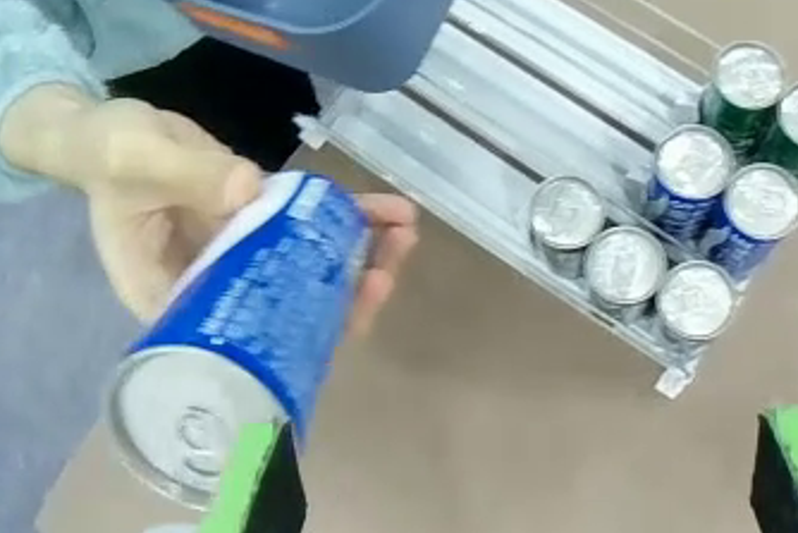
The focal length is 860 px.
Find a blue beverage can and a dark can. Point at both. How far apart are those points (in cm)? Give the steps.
Blue beverage can: pixel (760, 201), depth ≈ 54.6 cm
Dark can: pixel (741, 96), depth ≈ 57.3 cm
Difference in the image plane ≈ 7.1 cm
Depth difference = 57.3 − 54.6 = 2.7 cm
Total distance = √(difference in the image plane² + depth difference²) = √(7.1² + 2.7²) = 7.6 cm
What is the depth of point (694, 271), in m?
0.550
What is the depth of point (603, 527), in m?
0.618
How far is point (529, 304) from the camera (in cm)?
67.7
